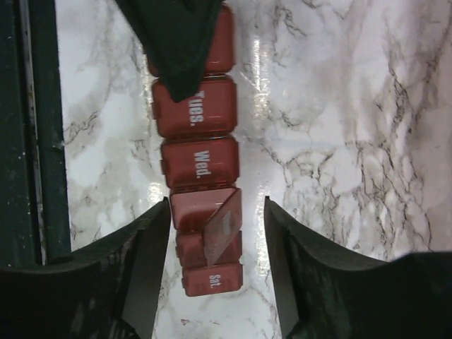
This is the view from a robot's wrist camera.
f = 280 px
Q1. Tell me how far the end effector's fingertips are from the organizer @ (200, 150). (in cm)
A1. 3.2 centimeters

